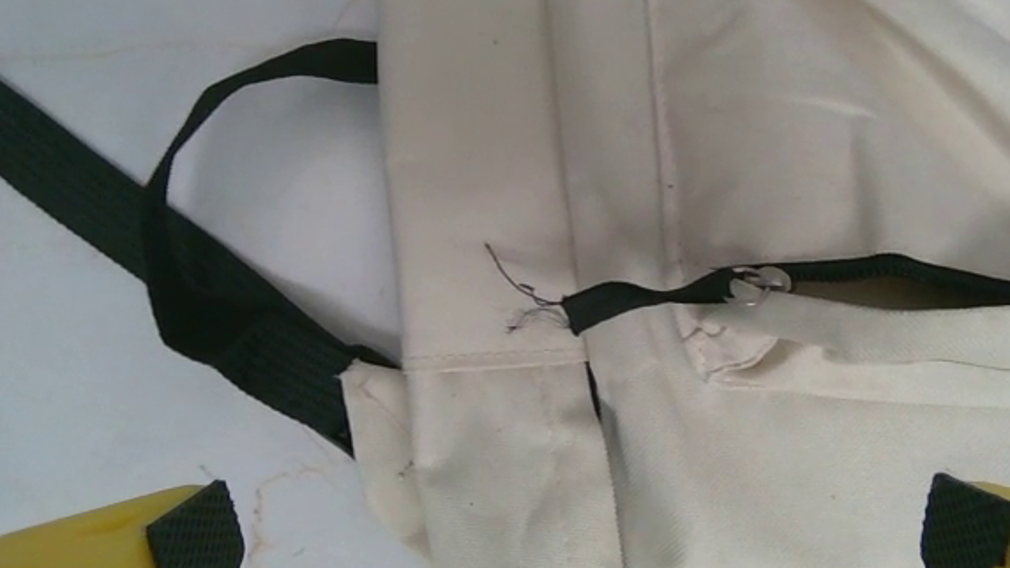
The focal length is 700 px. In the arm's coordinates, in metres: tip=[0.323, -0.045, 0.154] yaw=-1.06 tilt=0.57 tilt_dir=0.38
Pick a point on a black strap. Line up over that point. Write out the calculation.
Black strap: pixel (195, 300)
Spot straight below the gripper: (544, 425)
Error right in the picture ≈ -0.108 m
Error up in the picture ≈ 0.038 m
Picture right, in the arm's axes = (cos(yaw), sin(yaw)) = (cos(-1.06), sin(-1.06)) = (0.489, -0.872)
Picture up, in the arm's axes = (-sin(yaw), cos(yaw)) = (0.872, 0.489)
Move = error right * picture right + error up * picture up = -0.108 * (0.489, -0.872) + 0.038 * (0.872, 0.489) = (-0.020, 0.113) m
Target = tip + move = (0.323, -0.045) + (-0.020, 0.113) = (0.303, 0.068) m
Distance to move = sqrt((-0.020)^2 + 0.113^2) = 0.115 m
Lined up before the move (within 0.02 m)? 0.115 >= 0.02, so no
